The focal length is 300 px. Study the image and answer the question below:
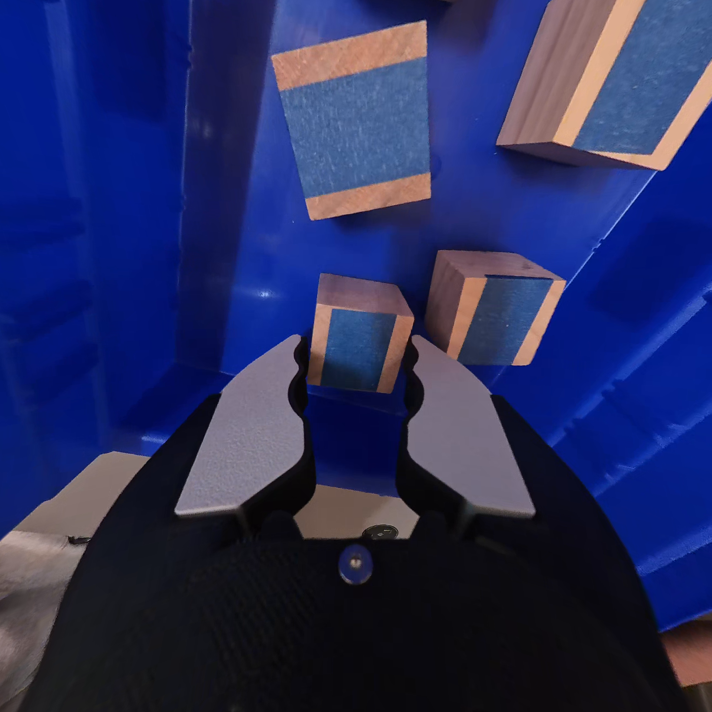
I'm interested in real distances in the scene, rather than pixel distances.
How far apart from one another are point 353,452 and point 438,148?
0.479 ft

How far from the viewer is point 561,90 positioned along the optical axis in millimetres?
85

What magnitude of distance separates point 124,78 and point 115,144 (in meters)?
0.016

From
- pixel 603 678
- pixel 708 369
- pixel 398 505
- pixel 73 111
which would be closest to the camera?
pixel 603 678

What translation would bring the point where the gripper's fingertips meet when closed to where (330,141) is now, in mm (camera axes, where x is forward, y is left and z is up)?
(-61, 8, 53)

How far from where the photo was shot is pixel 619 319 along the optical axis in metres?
0.126

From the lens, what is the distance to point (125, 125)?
8.5 cm

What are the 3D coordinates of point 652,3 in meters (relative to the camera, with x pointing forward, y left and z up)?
(0.072, -0.071, 0.085)

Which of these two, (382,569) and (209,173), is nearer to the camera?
(382,569)

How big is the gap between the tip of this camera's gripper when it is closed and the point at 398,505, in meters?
0.187

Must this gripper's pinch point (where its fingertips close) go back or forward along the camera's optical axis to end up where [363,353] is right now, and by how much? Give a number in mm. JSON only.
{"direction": "back", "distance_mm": 21}

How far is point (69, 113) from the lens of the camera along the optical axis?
0.227ft

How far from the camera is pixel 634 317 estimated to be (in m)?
0.121

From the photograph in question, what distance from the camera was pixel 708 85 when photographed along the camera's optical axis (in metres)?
0.080

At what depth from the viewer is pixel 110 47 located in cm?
7.3

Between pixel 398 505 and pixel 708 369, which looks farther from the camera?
pixel 398 505

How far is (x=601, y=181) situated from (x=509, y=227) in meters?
0.039

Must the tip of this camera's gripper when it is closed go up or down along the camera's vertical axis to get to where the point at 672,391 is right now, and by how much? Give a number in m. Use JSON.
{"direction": "down", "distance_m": 0.020}

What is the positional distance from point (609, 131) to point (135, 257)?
156 mm

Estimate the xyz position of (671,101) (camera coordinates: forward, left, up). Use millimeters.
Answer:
(82, -87, 70)

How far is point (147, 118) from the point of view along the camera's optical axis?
0.302 ft

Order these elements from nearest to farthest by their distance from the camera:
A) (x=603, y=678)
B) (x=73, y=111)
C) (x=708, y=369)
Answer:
1. (x=603, y=678)
2. (x=73, y=111)
3. (x=708, y=369)

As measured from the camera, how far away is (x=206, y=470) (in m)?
0.069

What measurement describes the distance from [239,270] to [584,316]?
0.537 ft

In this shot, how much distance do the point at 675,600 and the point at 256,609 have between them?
0.403 meters

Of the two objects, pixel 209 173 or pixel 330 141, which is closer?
pixel 330 141

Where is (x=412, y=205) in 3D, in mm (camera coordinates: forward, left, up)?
(129, -25, 65)
